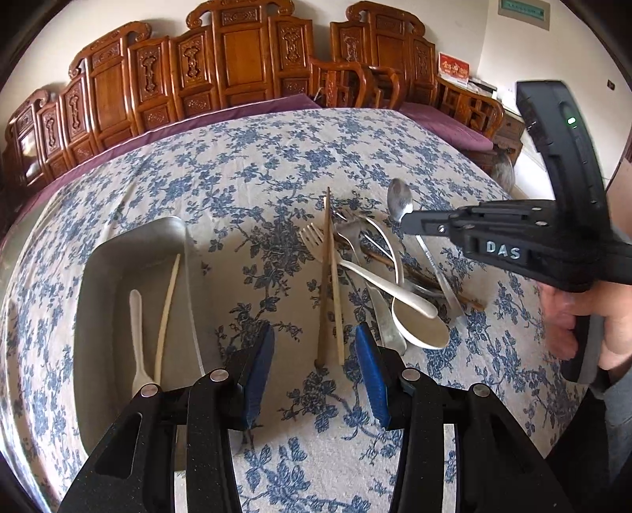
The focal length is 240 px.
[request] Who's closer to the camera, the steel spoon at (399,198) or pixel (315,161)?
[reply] the steel spoon at (399,198)
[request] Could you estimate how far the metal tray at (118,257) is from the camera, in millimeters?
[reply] ~192 mm
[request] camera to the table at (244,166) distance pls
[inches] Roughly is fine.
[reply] ~14 in
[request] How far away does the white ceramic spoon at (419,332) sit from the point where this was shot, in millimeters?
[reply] ~165 mm
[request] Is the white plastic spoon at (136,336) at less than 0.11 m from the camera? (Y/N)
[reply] N
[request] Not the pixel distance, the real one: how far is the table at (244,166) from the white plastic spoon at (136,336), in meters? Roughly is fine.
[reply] ~0.29 m
